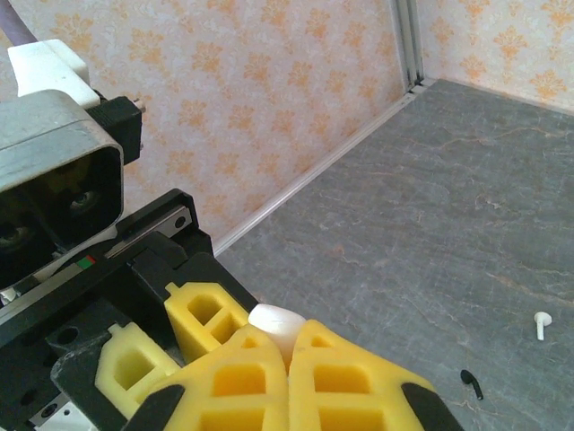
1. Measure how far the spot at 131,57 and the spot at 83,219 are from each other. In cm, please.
Around 51.2cm.
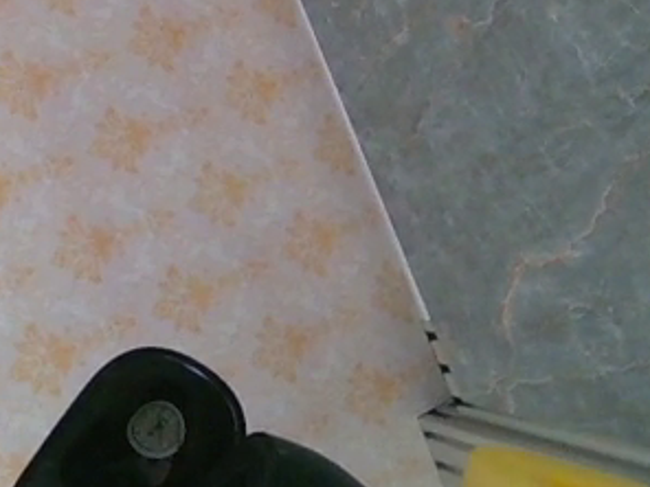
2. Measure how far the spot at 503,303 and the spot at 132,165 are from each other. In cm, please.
Around 31.1cm.
